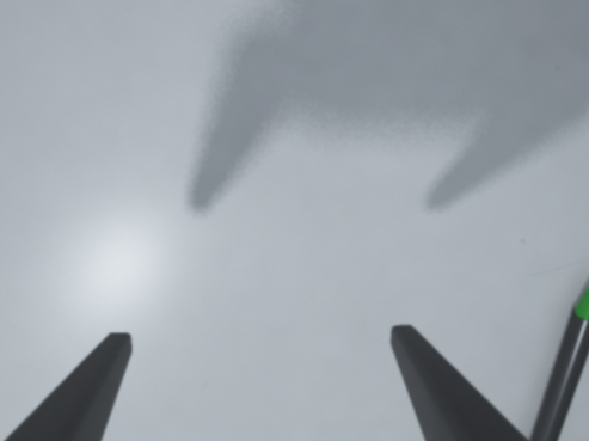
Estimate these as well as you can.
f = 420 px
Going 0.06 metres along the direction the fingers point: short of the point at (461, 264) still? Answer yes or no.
no
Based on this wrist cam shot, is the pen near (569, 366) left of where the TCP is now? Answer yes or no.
no
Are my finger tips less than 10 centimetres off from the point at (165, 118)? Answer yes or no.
yes
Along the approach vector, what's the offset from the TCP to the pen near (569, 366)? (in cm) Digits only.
2.8
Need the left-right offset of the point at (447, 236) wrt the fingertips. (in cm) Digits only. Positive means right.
5.9
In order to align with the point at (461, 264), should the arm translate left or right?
right
